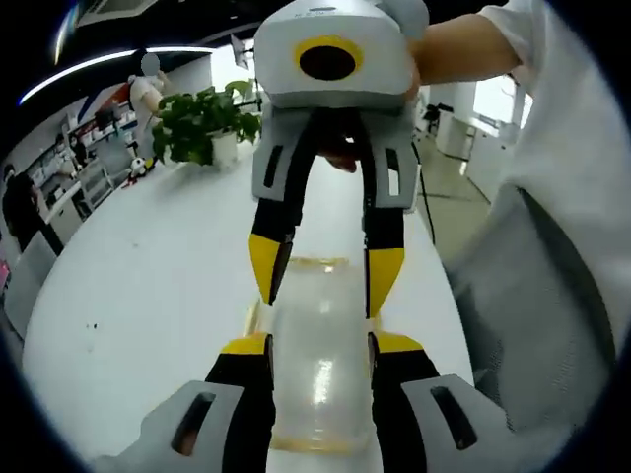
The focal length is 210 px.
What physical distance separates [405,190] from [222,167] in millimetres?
582

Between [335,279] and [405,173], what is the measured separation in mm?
205

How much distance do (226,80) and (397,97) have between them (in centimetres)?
536.1

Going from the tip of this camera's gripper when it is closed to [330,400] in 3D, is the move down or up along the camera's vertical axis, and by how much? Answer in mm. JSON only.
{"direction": "down", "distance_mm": 118}

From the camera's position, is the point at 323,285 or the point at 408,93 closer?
the point at 408,93

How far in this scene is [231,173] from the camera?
1.817 feet

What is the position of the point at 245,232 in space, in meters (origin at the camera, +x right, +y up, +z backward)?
(-0.137, 0.009, -0.363)

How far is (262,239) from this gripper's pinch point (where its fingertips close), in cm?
5.9

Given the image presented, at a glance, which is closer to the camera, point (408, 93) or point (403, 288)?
point (408, 93)

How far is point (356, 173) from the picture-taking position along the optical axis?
0.530 meters

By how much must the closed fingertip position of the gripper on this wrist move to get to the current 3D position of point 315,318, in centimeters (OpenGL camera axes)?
(-0.3, -4.9, -11.8)

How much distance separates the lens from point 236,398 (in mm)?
49

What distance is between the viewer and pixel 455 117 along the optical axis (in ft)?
8.137

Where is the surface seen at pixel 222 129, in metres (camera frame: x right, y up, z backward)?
(-0.287, 0.314, -0.505)

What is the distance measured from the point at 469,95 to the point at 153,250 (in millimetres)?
4817

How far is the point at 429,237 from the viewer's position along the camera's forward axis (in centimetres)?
34.8

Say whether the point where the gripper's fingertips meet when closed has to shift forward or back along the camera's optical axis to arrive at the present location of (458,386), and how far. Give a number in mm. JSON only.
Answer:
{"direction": "back", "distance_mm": 80}

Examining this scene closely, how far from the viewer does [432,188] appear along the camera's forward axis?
214.0cm

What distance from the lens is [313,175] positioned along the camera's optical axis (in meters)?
0.522

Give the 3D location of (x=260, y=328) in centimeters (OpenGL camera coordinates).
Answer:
(-7.3, -11.1, -23.0)

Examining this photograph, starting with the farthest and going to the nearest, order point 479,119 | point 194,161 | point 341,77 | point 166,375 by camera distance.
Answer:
point 479,119
point 194,161
point 166,375
point 341,77

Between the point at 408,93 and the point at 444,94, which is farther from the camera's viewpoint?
the point at 444,94

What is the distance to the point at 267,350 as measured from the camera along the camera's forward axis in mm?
88

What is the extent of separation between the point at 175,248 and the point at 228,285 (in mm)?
158

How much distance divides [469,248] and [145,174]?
111.6 cm

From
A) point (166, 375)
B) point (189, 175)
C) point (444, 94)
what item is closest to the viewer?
point (166, 375)

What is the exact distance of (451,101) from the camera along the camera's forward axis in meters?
2.953
